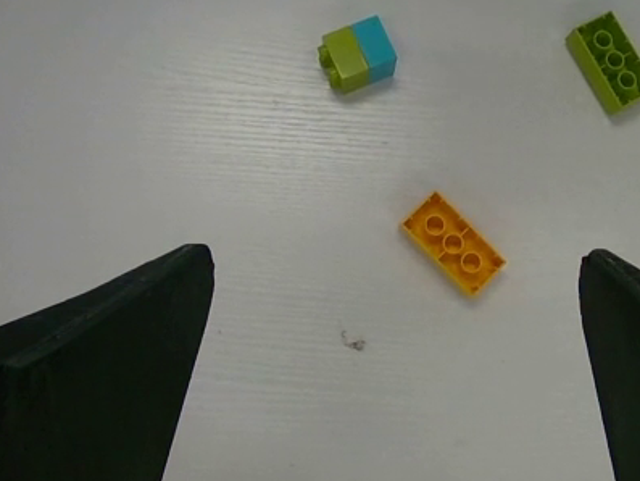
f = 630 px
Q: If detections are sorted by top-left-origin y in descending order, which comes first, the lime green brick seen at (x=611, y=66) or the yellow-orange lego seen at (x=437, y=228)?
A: the yellow-orange lego
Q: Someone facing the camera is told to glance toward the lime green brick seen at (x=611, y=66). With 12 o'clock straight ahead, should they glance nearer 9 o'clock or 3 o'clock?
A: 9 o'clock
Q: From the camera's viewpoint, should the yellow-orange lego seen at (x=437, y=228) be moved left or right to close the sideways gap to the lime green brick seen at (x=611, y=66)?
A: right
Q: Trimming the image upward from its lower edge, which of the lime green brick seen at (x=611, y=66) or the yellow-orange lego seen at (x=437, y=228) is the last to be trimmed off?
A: the lime green brick
